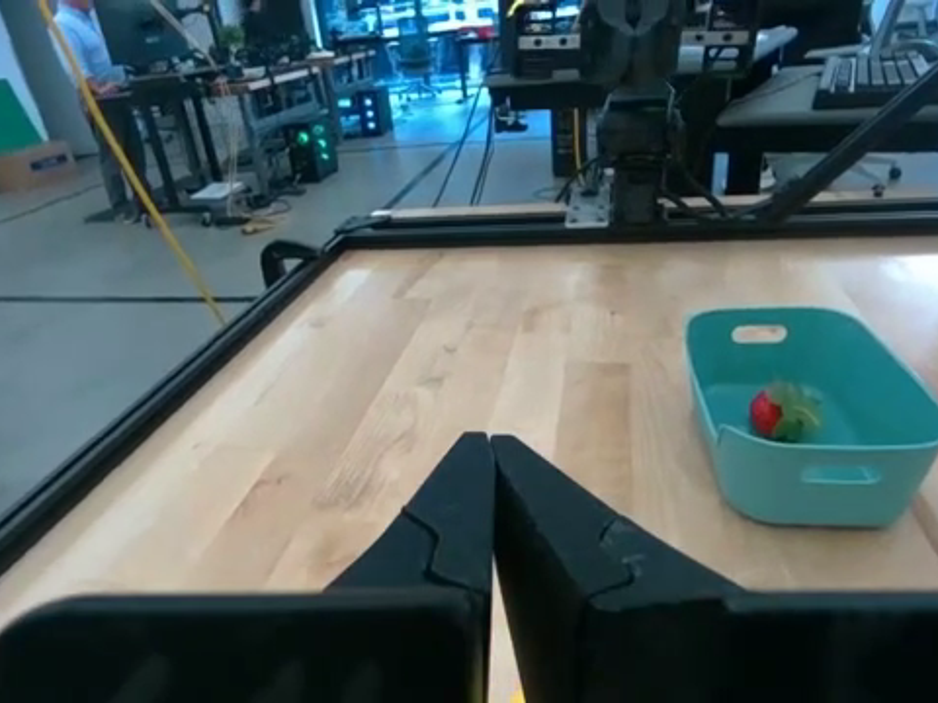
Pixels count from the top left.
Query: If I wanted my jaws lined up with the strawberry, how far would I slide sideways?
Result: Should be 0.196 m to the right.
Query: How far should I advance the hand so its fingertips are level with the strawberry?
Result: About 0.250 m, forward only.
